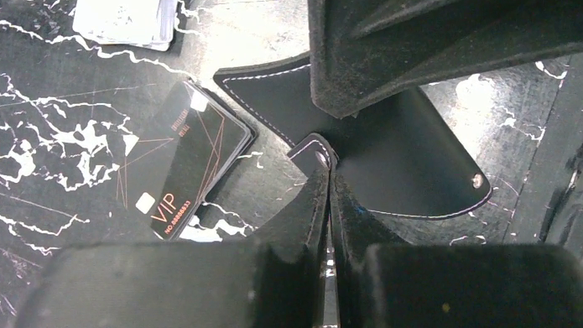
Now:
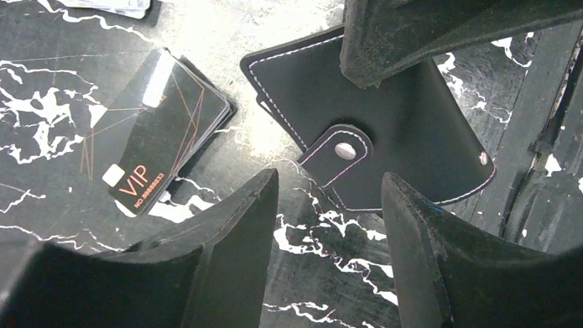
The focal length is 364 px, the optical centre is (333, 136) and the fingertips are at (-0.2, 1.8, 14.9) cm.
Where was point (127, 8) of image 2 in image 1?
[151, 43]
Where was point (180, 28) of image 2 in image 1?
[202, 57]
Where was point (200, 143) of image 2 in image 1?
[224, 169]
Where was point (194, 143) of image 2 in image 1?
[217, 171]
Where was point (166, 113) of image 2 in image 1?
[190, 143]
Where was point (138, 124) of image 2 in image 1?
[166, 154]
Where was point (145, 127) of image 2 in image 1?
[172, 156]
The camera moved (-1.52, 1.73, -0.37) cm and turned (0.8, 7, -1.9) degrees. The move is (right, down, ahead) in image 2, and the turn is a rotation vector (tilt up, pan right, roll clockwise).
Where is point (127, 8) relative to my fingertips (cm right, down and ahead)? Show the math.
In image 1: (151, 43)
Lens distortion: small
With the camera's turn undone = (151, 43) rotated by (-0.8, -7, 1.9) degrees = (96, 35)
Disparity in x = 96 − 127 = -31 px
Pixels from centre = 96 − 333 = -237 px
Depth = (focal length × move right − pixels from centre × move ahead) / disparity = (364 × (-1.52) − (-237) × (-0.37)) / (-31) = (-553.28 − 87.69) / (-31) = -640.97 / (-31) = 20.7 cm
Right of the camera ≈ -11.9 cm
Down from the camera ≈ -7.4 cm
Offset = (right, down, depth) − fingertips = (-11.9, -7.4, 20.7) − (-0.2, 1.8, 14.9) = (-11.7, -9.2, 5.8) cm
Between the fingers? no
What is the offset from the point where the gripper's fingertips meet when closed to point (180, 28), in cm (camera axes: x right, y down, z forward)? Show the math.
In image 1: (202, 57)
Lens distortion: small
With the camera's turn undone = (202, 57) rotated by (-0.8, -7, 1.9) degrees = (153, 53)
Disparity in x = 153 − 180 = -27 px
Pixels from centre = 153 − 333 = -180 px
Depth = (focal length × move right − pixels from centre × move ahead) / disparity = (364 × (-1.52) − (-180) × (-0.37)) / (-27) = (-553.28 − 66.6) / (-27) = -619.88 / (-27) = 23.0 cm
Right of the camera = (x − centre x) × depth / focal length = (180 − 333) × 23.0 / 364 = -9.7 cm
Down from the camera = (y − centre y) × depth / focal length = (28 − 136) × 23.0 / 364 = -6.8 cm
Offset = (right, down, depth) − fingertips = (-9.7, -6.8, 23.0) − (-0.2, 1.8, 14.9) = (-9.5, -8.6, 8.1) cm
Between the fingers? no
